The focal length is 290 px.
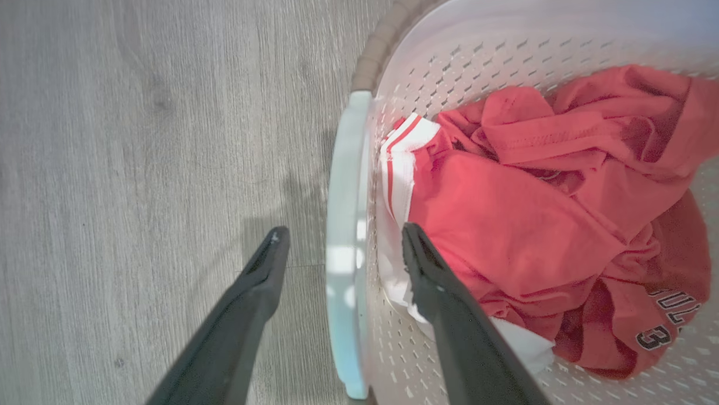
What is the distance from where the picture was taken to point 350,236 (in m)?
0.092

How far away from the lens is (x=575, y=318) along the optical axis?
8.23 inches

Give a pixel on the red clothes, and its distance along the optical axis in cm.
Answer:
(537, 216), 19.1 cm

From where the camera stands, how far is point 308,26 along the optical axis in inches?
10.00

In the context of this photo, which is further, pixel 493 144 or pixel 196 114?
pixel 196 114

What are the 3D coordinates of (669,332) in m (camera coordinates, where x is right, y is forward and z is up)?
(0.221, 0.195, -0.093)

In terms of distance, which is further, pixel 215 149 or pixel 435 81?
pixel 215 149

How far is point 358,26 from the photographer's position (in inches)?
10.00

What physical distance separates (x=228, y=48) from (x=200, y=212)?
0.504 ft

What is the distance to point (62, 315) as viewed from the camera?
0.861 feet

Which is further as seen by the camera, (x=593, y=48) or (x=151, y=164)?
(x=151, y=164)

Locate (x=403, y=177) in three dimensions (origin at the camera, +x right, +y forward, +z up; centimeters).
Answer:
(2.8, 18.5, 1.6)

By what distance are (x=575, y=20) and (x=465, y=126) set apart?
83 mm

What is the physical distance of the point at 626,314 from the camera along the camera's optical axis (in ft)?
0.642

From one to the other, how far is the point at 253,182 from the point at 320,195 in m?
0.062

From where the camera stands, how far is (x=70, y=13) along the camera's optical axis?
256mm

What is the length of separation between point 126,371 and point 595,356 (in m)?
0.395

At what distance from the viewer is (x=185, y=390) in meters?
0.052
